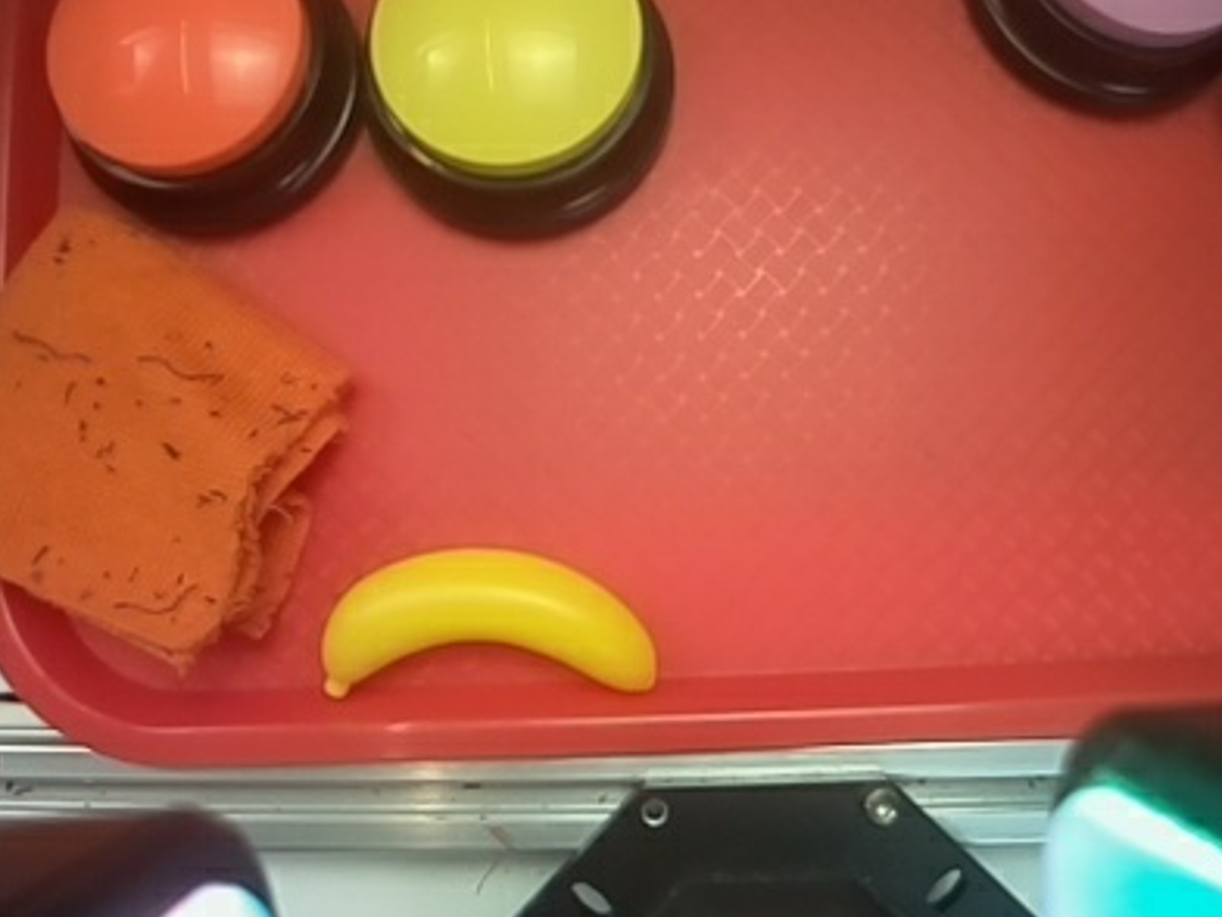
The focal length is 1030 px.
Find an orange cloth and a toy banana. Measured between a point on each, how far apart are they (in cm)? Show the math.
Orange cloth: at (123, 472), depth ~ 24.7 cm
Toy banana: at (487, 622), depth ~ 25.6 cm
Gap across the image ~ 9.6 cm
Depth gap = 25.6 - 24.7 = 0.9 cm
Straight-line distance = sqrt(gap across the image**2 + depth gap**2) = sqrt(9.6**2 + 0.9**2) = 9.6 cm
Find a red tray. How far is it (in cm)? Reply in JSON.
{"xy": [980, 528], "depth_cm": 27.9}
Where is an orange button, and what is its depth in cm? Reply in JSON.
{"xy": [179, 48], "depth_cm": 24.4}
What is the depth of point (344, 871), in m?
0.271
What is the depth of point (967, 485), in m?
0.280
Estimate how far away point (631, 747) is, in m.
0.266
